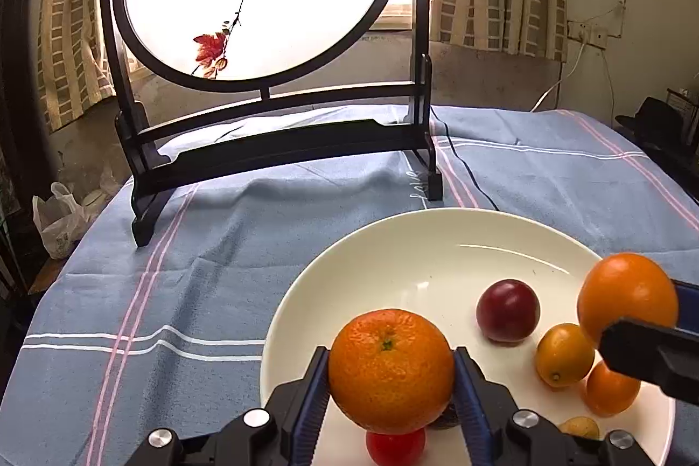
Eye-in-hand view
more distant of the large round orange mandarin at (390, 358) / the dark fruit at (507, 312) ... the dark fruit
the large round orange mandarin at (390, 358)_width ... 1.6 inches
